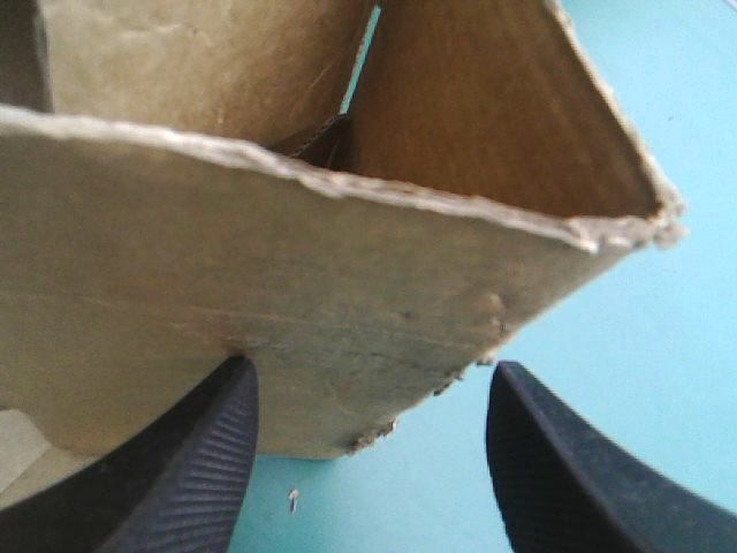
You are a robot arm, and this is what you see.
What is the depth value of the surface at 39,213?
8.3 cm
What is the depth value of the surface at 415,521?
22.2 cm
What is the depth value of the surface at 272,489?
21.3 cm
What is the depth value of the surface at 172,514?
7.4 cm
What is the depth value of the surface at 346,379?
13.4 cm
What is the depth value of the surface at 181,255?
9.1 cm
